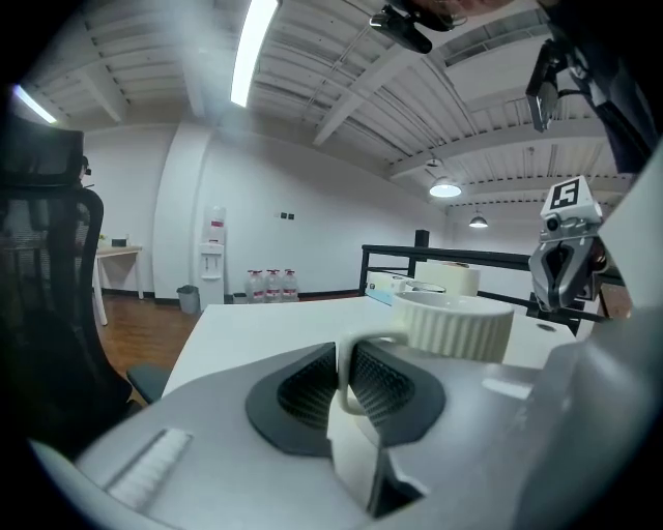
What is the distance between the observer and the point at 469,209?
11.215 feet

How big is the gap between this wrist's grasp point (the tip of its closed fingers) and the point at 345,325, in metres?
0.179

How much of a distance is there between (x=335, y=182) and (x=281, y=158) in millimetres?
925

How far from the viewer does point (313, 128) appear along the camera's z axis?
6.621 ft

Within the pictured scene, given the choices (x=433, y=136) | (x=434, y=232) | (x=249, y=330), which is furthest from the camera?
(x=434, y=232)

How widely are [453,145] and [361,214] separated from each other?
74.92 inches

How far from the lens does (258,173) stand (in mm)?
1886

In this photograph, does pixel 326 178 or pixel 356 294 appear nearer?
pixel 326 178

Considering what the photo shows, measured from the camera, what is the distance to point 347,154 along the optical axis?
2.429m

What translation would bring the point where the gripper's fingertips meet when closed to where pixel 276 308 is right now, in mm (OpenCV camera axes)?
(-133, 42, 206)

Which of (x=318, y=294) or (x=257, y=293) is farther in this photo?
(x=318, y=294)

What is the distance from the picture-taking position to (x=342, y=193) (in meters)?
2.501

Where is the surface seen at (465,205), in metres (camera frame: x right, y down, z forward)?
(3.678, -1.658, 3.506)

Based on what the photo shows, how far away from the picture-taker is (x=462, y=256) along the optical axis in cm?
72.7

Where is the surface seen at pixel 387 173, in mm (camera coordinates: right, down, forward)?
(1090, -1870, 2868)

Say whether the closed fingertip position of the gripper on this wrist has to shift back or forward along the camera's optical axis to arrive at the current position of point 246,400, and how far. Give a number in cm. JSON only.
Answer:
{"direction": "back", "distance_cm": 6.0}

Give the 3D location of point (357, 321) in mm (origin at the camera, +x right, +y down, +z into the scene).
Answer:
(46, 115, 303)

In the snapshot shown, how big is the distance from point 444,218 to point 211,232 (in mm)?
5352

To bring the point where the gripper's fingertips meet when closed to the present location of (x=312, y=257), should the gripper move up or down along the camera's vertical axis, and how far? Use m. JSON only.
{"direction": "up", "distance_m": 0.163}

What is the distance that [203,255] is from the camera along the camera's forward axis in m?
1.429

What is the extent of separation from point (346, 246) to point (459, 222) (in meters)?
3.599

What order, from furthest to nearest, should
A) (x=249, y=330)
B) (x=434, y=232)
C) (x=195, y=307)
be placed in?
(x=434, y=232) → (x=195, y=307) → (x=249, y=330)

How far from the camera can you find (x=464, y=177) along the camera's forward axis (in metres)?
2.525

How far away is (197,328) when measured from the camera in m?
0.181

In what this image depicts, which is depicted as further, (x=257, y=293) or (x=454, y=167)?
(x=454, y=167)

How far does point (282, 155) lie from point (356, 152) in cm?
135.5

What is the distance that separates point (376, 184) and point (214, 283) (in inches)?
120.44
